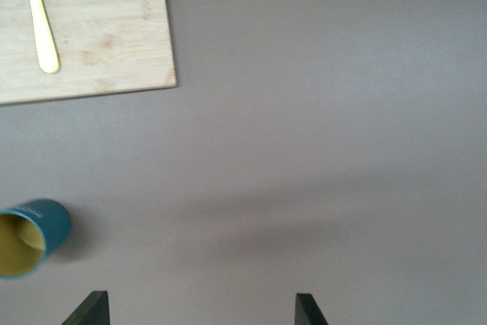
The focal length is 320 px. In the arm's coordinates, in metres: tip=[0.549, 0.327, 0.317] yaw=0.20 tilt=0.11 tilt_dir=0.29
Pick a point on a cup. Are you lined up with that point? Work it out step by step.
Cup: pixel (10, 240)
Spot straight below the gripper: (193, 201)
Gap right in the picture: about -0.250 m
Gap up in the picture: about -0.040 m
Picture right, in the arm's axes = (cos(yaw), sin(yaw)) = (cos(0.20), sin(0.20)) = (0.980, 0.199)
Picture up, in the arm's axes = (-sin(yaw), cos(yaw)) = (-0.199, 0.980)
Move = gap right * picture right + gap up * picture up = -0.250 * (0.980, 0.199) + (-0.040) * (-0.199, 0.980) = (-0.237, -0.089) m
Goal = tip + move = (0.549, 0.327) + (-0.237, -0.089) = (0.312, 0.238) m
Length of the move = sqrt((-0.237)^2 + (-0.089)^2) = 0.253 m
Lined up (within 0.02 m)? 0.253 >= 0.02, so no
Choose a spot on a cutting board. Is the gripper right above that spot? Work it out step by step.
Cutting board: pixel (111, 30)
Spot straight below the gripper: (193, 201)
Gap right in the picture: about -0.104 m
Gap up in the picture: about 0.237 m
Picture right, in the arm's axes = (cos(yaw), sin(yaw)) = (cos(0.20), sin(0.20)) = (0.980, 0.199)
Picture up, in the arm's axes = (-sin(yaw), cos(yaw)) = (-0.199, 0.980)
Move = gap right * picture right + gap up * picture up = -0.104 * (0.980, 0.199) + 0.237 * (-0.199, 0.980) = (-0.149, 0.212) m
Goal = tip + move = (0.549, 0.327) + (-0.149, 0.212) = (0.400, 0.539) m
Length of the move = sqrt((-0.149)^2 + 0.212^2) = 0.259 m
Lined up (within 0.02 m)? 0.259 >= 0.02, so no
